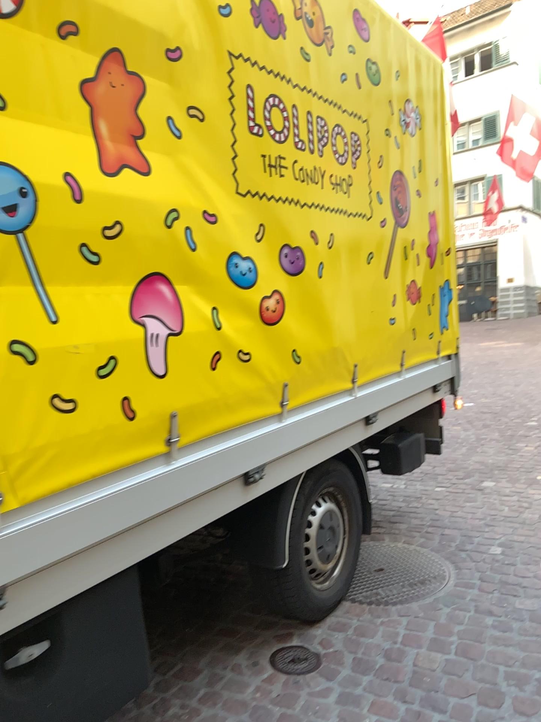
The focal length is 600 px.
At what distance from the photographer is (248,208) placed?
1989 millimetres

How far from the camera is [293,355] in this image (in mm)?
2229

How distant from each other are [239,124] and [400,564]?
2.26 meters

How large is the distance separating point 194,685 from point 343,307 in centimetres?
157

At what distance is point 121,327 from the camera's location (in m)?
1.52

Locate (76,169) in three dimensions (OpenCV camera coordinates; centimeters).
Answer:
(-46, -45, 142)

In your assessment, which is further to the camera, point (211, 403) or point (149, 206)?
point (211, 403)

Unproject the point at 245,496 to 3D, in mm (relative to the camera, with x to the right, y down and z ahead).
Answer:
(-88, 456, 2004)

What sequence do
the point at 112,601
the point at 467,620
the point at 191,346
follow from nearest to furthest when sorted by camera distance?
the point at 112,601 → the point at 191,346 → the point at 467,620

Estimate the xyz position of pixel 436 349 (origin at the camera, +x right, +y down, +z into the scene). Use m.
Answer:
(1.02, -0.06, 3.73)

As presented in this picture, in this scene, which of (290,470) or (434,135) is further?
(434,135)

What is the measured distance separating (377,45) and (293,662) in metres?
2.75

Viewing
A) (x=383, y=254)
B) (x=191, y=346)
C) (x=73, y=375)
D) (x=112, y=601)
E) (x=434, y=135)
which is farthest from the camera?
(x=434, y=135)

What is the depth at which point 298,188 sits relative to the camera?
2.25 metres

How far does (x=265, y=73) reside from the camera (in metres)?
2.07

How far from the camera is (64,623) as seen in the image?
1453 millimetres

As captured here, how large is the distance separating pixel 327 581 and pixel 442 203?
7.80 feet

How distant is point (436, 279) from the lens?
3678 mm

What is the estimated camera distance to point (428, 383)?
3.58 metres

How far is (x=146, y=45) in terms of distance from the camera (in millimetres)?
1612

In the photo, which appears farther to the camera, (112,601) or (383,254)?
(383,254)

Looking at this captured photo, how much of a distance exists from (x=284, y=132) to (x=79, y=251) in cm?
106

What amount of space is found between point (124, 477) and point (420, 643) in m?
1.51
